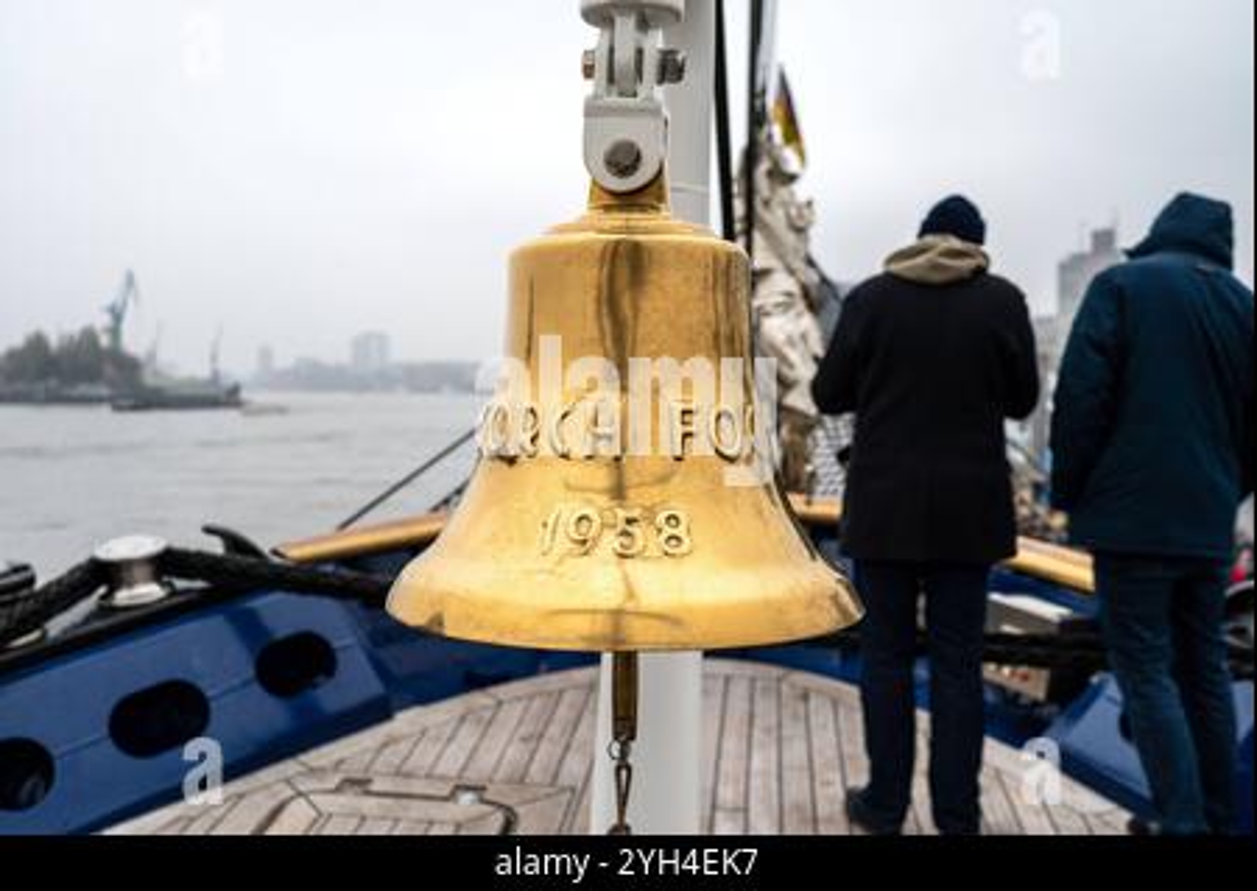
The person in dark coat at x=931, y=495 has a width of 0.45 m.
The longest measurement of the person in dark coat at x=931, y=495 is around 1.74 m.
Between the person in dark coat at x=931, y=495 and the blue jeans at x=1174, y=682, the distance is 0.93 m.
